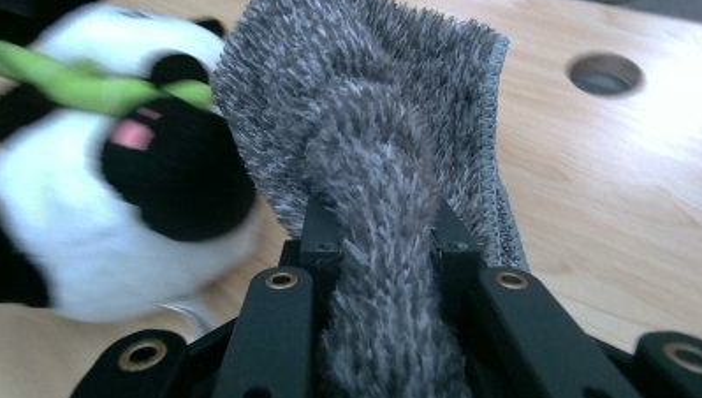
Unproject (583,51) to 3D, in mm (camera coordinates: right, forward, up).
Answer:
(184, 305, 117)

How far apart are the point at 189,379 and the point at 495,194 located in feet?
0.327

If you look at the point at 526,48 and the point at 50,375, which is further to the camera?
the point at 526,48

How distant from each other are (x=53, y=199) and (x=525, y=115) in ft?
0.948

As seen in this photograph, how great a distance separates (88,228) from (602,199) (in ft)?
0.913

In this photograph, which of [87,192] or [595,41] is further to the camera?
[595,41]

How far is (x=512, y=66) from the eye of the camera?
0.307 m

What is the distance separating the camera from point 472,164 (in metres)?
0.126

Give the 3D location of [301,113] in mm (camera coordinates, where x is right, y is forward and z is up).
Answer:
(-14, 105, 24)

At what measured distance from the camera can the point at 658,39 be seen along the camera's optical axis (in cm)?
30.1

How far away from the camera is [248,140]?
12.3 centimetres

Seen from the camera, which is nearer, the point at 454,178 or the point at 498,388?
the point at 498,388

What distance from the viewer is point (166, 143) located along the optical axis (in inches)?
6.40

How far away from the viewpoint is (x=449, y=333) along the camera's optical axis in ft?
0.251

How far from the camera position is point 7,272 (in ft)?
0.567

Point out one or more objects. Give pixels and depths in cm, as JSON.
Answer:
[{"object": "grey cloth", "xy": [384, 162], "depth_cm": 9.1}]

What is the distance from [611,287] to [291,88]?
20.0 centimetres

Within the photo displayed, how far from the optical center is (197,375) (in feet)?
0.206
